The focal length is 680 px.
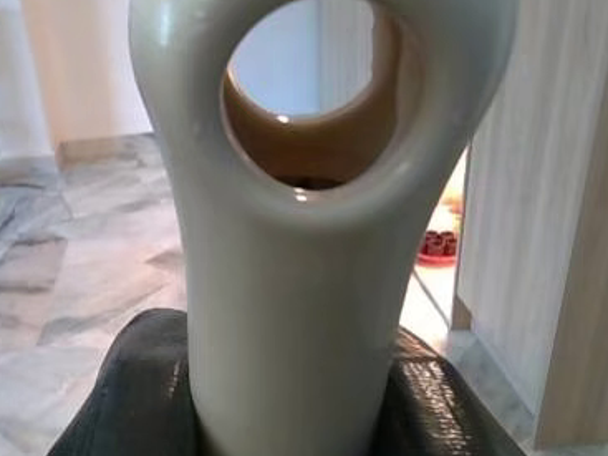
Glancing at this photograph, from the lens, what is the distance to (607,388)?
1158mm

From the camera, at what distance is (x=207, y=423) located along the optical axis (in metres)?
0.066

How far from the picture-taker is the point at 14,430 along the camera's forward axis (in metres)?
1.252

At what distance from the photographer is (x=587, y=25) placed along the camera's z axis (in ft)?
3.231

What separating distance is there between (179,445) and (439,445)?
0.026 m

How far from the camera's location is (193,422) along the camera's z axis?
0.218 feet

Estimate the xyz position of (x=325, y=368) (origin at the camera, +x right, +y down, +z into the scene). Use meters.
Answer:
(0.002, 0.013, 0.061)

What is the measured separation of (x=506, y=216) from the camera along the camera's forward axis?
1.265m

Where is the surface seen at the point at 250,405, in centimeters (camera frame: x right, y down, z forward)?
(-0.5, 1.7, 6.3)

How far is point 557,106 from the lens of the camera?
42.18 inches

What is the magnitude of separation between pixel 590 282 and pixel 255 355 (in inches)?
43.04

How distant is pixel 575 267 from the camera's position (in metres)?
1.053

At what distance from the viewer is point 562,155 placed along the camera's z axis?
41.80 inches

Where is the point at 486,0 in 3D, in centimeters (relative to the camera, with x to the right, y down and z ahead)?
(1.9, -2.4, 7.9)
